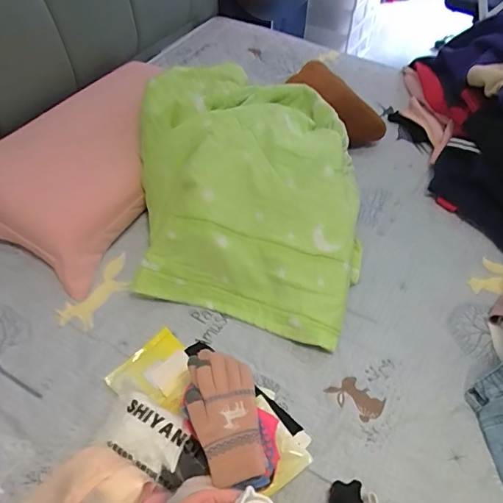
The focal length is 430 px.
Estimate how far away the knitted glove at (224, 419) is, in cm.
66.0
